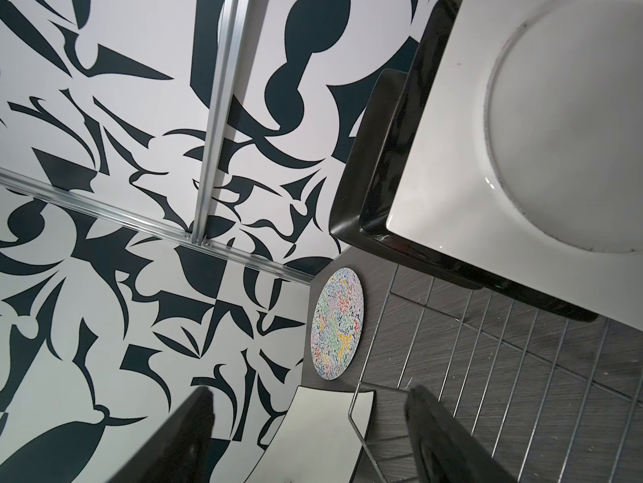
> Of the spot at (14, 197) and the spot at (39, 390), which sits deeper in the scene?
spot at (14, 197)
> How far apart are the spot at (14, 197) and the spot at (233, 294) in real space, point to point in centimetres? Round it. Number only.
62
> Tell me the distance from the camera to the spot at (105, 379). Report lengths in centimetres. Round it. Number only.
62
> Tell me the distance from the camera to the spot at (230, 424). Report lengths in centimetres. Round it. Number only.
70
> Let me check the distance from the spot at (105, 379) to the spot at (506, 139). Report lengths in centimetres. Round it. Number only.
85
> Measure how much further back the spot at (233, 294) is relative to the spot at (219, 157). Report lengths in centimetres. Round it. Number only.
28
> Please report the distance between the lens and the spot at (506, 139). Report lengths in centimetres. Round it. Number only.
18
